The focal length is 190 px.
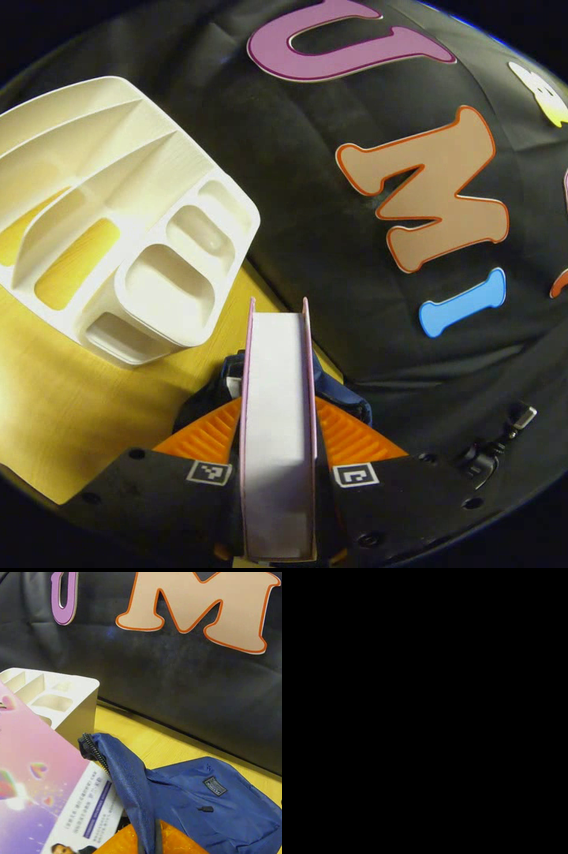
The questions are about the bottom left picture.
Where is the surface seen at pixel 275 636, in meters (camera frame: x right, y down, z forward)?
(0.286, -0.210, 0.303)

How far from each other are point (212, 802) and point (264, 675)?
13.59 inches

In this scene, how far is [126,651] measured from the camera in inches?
19.46

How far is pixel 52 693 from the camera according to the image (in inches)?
14.80

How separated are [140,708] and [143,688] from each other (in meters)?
0.082

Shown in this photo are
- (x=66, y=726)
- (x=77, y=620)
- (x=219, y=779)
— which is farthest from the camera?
(x=77, y=620)

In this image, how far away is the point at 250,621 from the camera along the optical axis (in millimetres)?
312

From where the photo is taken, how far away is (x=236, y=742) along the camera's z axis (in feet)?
1.579

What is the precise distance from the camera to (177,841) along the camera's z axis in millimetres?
90

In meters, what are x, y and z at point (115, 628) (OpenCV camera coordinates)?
(-0.072, -0.267, 0.464)

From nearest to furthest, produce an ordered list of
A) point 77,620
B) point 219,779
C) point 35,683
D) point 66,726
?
point 66,726 → point 219,779 → point 35,683 → point 77,620

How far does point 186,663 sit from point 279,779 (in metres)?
0.508

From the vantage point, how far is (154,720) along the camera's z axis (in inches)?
23.69

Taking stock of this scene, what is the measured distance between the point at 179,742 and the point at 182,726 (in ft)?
0.185

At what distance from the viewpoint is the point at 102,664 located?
55.4cm

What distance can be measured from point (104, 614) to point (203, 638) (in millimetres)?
275

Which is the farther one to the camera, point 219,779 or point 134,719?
point 134,719

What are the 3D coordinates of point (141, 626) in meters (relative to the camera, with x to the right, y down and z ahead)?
(-0.002, -0.252, 0.431)

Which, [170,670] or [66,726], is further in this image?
[170,670]

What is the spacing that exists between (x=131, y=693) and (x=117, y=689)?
0.051 meters

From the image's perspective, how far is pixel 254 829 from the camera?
0.818ft

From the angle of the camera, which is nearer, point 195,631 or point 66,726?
point 66,726

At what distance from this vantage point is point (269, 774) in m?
0.467
